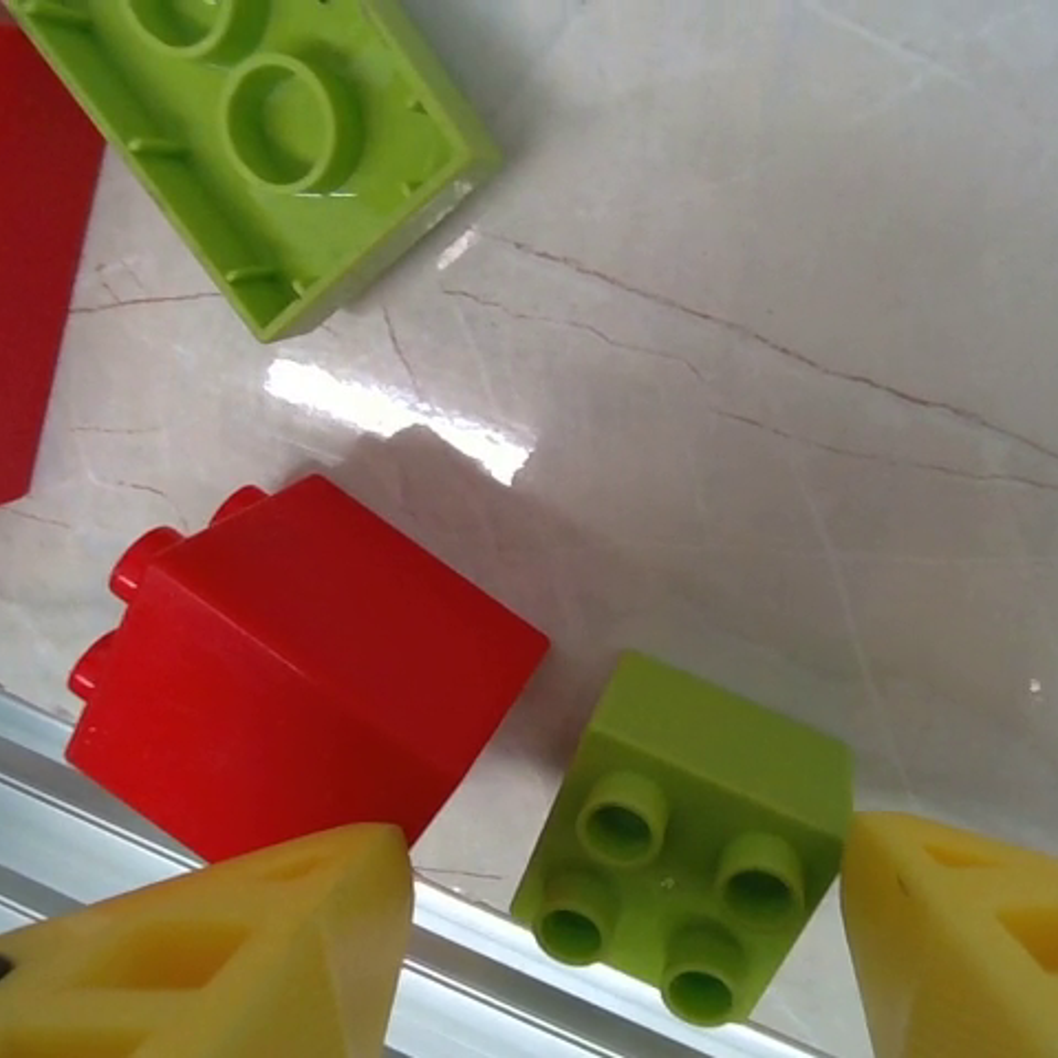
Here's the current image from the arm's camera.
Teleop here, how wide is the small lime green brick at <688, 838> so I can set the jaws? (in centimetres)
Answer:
3.1cm.
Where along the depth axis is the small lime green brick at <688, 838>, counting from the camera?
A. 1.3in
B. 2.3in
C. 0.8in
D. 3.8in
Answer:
D
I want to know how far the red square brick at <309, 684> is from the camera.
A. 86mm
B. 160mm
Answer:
A
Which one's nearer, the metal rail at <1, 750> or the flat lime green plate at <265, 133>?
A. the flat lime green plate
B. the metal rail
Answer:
A
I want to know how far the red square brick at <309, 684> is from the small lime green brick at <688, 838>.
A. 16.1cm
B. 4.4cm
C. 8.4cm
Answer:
B
